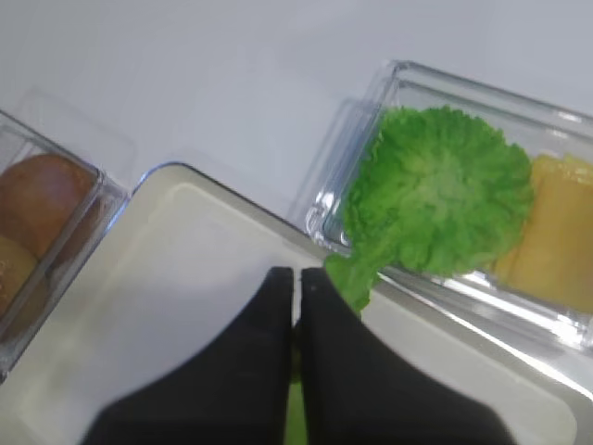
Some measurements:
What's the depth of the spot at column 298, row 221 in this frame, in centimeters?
About 35.6 cm from the camera.
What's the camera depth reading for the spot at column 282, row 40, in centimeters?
Around 40.0 cm.
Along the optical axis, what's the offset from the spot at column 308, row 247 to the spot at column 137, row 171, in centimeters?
About 5.5 cm.
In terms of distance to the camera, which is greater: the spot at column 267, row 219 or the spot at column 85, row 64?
It would be the spot at column 85, row 64.
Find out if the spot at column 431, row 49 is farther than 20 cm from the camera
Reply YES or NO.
YES
